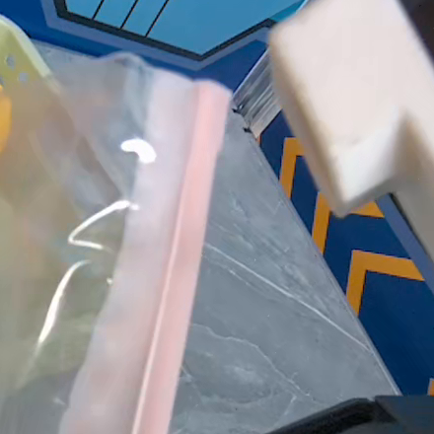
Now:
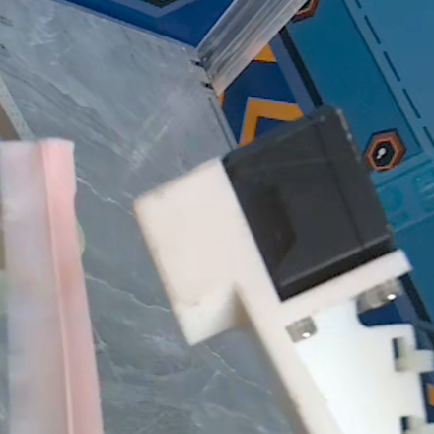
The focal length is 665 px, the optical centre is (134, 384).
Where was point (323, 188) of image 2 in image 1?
moved
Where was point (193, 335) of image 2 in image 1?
moved
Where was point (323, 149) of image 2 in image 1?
moved
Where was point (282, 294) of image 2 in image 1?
moved
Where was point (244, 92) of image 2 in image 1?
[281, 132]
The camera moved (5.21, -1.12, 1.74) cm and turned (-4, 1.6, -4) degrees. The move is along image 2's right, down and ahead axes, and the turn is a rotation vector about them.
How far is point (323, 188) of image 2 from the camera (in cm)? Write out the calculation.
Match in image 1: it moved, so can't triangulate
Estimated depth ≈ 12.9 cm
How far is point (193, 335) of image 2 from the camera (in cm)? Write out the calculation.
Match in image 1: it moved, so can't triangulate
Estimated depth ≈ 13.3 cm
